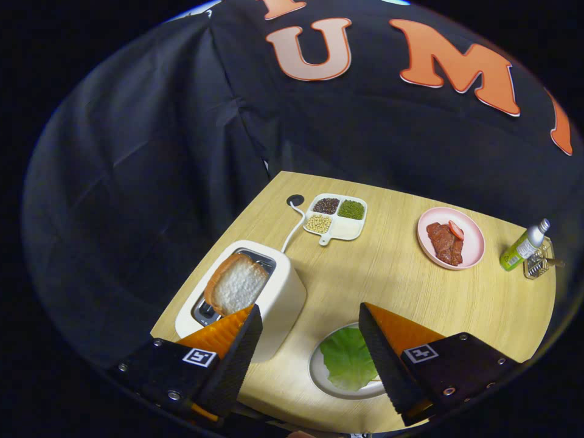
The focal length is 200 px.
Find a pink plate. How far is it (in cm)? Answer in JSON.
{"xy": [440, 215], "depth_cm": 48.0}
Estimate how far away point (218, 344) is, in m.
0.08
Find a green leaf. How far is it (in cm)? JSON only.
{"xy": [348, 362], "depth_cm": 25.8}
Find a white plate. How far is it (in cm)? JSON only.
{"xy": [345, 229], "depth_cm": 49.0}
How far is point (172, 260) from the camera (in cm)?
69.3
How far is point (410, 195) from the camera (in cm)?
57.4
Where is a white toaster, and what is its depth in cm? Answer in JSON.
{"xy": [281, 298], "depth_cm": 25.4}
